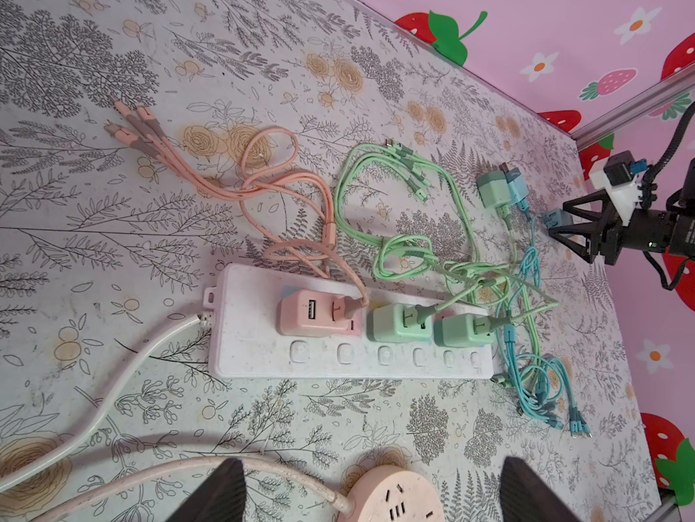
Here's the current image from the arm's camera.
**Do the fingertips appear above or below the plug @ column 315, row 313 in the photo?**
below

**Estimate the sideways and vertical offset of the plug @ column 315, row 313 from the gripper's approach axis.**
left 3.8 centimeters, down 3.9 centimeters

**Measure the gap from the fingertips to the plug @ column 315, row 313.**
roughly 15.2 centimeters

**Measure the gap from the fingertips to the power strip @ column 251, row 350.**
roughly 18.1 centimeters

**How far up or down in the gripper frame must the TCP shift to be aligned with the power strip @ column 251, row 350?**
down 6.9 centimeters

